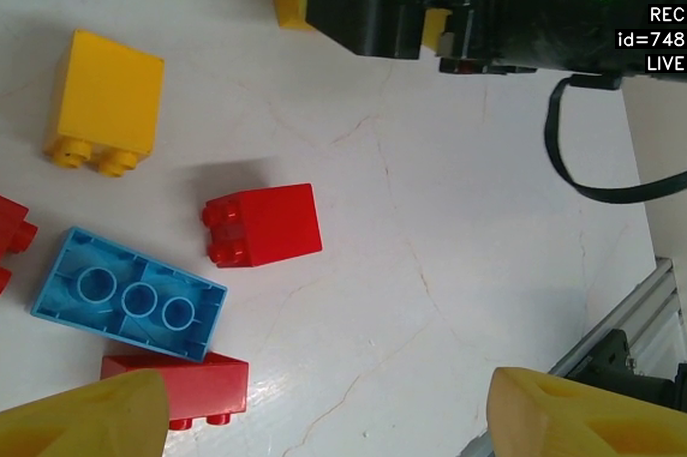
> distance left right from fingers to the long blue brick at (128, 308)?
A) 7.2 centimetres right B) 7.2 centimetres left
B
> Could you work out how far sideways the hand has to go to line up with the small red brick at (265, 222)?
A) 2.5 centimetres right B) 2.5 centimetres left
B
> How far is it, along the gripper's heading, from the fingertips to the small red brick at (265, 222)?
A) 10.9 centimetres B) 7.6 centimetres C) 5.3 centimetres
A
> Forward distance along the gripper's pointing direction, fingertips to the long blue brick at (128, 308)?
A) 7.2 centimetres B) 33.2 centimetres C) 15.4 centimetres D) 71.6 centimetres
A
